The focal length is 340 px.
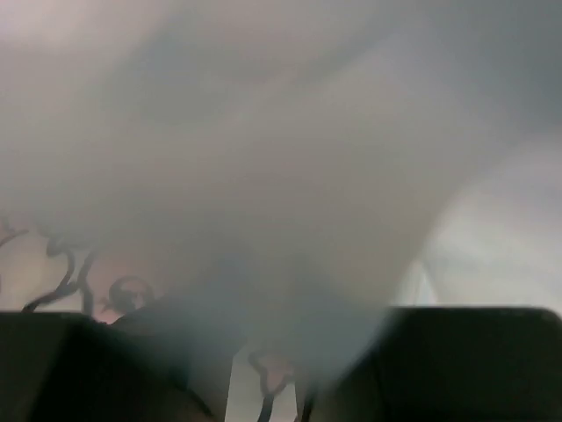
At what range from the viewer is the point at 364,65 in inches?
8.31

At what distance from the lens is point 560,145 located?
8.97 inches

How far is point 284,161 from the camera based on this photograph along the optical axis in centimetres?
19.5

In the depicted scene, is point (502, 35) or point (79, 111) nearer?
point (79, 111)

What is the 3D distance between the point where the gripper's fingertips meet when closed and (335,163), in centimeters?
8.1

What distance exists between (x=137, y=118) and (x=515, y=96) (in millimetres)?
240

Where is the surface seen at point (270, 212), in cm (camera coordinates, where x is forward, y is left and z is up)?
(19.1, 0.4, 0.2)

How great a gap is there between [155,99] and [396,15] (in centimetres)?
16.1

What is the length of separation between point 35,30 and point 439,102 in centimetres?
23.6

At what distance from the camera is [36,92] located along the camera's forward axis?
17.7cm

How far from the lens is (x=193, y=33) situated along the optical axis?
0.194 metres

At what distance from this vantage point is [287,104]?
200 millimetres

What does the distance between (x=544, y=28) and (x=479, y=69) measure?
6.0cm

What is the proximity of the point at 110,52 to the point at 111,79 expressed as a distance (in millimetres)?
16

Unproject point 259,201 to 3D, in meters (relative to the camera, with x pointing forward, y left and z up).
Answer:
(0.190, 0.010, 0.008)

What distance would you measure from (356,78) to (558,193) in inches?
6.10

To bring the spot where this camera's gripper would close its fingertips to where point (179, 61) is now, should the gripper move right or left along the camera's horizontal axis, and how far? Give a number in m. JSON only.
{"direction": "left", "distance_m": 0.049}

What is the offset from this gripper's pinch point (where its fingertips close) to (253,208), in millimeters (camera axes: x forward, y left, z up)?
(40, 8, 21)

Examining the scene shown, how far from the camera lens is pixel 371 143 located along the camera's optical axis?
8.12 inches

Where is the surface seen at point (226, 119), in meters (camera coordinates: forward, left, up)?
(0.192, 0.028, 0.055)

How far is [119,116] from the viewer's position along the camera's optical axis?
0.182 m

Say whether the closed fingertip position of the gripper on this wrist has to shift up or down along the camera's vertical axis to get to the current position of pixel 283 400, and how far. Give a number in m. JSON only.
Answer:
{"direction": "down", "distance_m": 0.078}

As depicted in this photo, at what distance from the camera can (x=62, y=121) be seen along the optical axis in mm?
178
